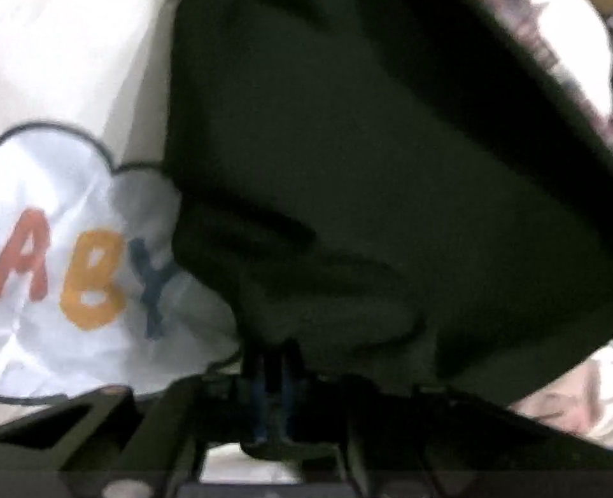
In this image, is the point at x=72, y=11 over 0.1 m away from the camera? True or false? True
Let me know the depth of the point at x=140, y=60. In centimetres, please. 21.3 cm
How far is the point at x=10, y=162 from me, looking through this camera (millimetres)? 178 mm
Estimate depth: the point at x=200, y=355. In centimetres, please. 21.6 cm
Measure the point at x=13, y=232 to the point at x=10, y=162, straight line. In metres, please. 0.032 m
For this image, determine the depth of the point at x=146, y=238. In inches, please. 8.2 in
